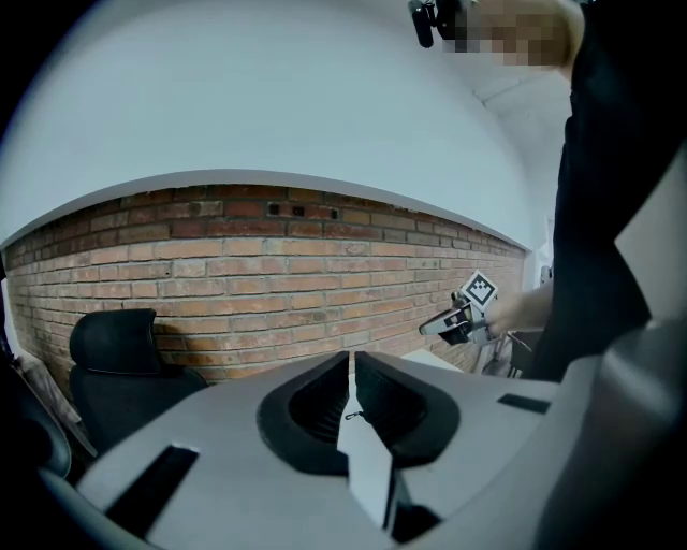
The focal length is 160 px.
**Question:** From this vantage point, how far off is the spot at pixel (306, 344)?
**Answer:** 0.537 m

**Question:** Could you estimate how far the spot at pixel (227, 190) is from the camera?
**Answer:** 0.394 m

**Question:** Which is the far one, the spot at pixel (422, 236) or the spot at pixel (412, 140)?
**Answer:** The spot at pixel (422, 236)

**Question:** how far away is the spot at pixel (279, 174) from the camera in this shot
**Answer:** 0.339 m

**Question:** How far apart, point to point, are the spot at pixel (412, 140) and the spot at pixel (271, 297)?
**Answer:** 0.740 m

